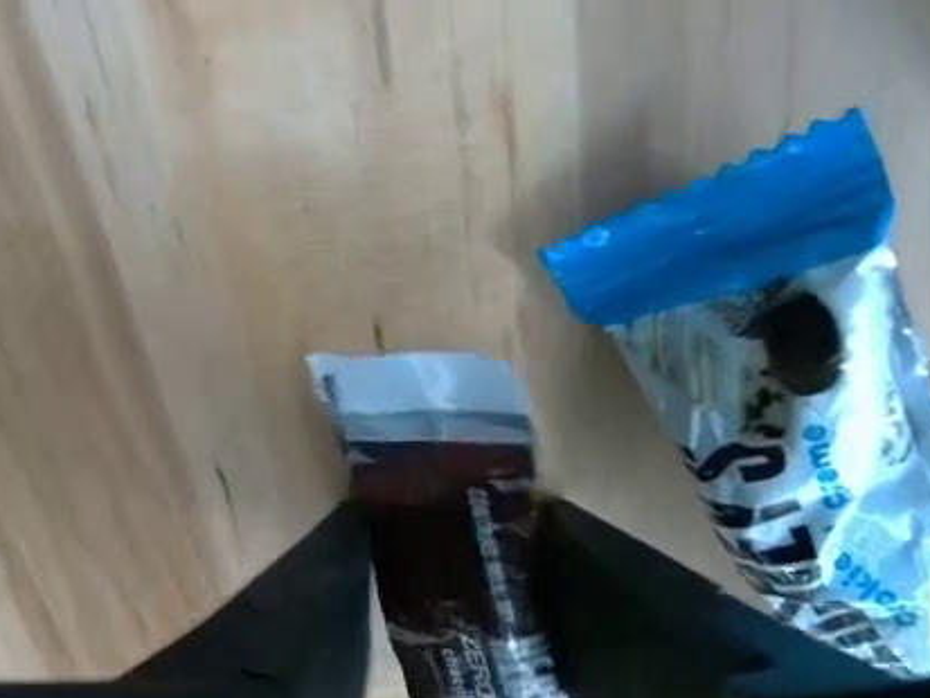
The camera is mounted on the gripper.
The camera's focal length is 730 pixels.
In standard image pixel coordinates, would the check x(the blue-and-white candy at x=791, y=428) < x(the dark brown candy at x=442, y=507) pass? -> no
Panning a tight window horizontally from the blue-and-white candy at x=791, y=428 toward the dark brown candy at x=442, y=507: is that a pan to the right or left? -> left
